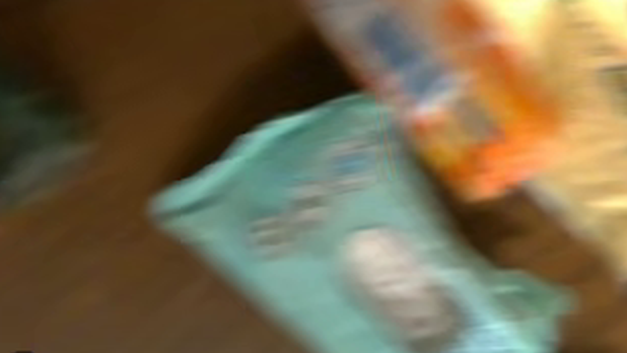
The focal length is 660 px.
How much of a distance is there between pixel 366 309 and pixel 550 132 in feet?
0.242

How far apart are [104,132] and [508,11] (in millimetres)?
123

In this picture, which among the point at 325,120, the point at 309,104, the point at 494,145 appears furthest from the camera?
the point at 309,104

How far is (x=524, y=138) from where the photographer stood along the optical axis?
0.167m

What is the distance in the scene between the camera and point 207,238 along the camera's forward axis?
20.0cm

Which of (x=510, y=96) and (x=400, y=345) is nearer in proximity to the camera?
(x=510, y=96)

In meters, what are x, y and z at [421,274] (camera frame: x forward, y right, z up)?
(0.194, 0.032, -0.029)

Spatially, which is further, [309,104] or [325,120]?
[309,104]

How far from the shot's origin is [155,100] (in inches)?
7.98

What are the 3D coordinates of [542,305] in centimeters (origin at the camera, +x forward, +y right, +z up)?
(20.6, 7.3, -4.1)

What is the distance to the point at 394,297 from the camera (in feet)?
0.639

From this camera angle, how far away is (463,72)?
16.8 cm

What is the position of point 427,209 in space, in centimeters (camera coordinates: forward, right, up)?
(19.6, 3.4, -1.0)

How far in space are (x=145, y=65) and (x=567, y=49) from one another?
0.425ft

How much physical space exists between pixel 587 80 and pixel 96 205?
0.154 metres

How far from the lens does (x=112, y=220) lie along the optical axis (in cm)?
20.1

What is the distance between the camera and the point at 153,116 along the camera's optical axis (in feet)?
0.665

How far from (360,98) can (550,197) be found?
68 mm

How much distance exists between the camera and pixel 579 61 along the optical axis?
0.199 meters

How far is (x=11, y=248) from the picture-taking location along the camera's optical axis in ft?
0.641

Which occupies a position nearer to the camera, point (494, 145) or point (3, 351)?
point (494, 145)

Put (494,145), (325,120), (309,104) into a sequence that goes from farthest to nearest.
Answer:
(309,104), (325,120), (494,145)

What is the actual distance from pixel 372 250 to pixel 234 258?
4.1cm
